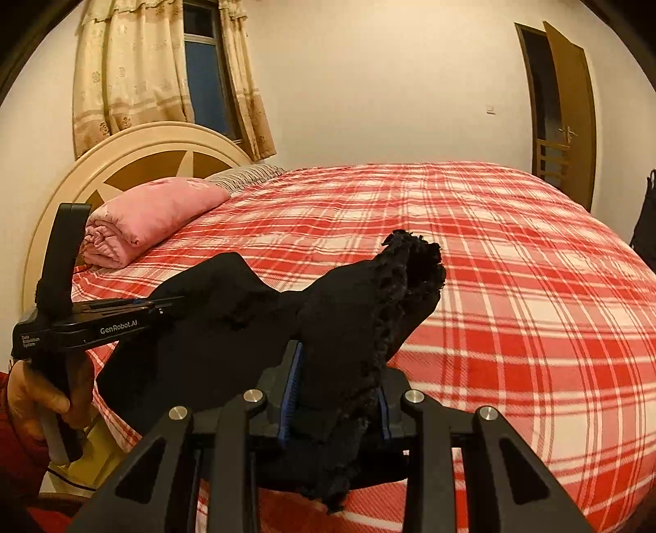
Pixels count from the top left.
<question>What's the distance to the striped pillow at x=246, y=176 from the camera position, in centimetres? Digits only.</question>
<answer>124.4</answer>
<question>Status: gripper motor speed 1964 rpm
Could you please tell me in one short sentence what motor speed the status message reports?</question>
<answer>The reported gripper motor speed is 1964 rpm.</answer>
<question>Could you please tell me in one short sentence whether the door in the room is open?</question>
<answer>Yes, the door is open.</answer>
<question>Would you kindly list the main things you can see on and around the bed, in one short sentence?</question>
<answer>I can see a red and white plaid bedcover, a folded pink item, a rounded headboard, a black cloth and black gripper parts.</answer>
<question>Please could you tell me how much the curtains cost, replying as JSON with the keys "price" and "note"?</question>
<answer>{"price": null, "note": "The photo can't show what the curtains cost."}</answer>
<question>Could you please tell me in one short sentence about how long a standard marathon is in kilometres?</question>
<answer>A standard marathon is about 42.2 kilometres long.</answer>
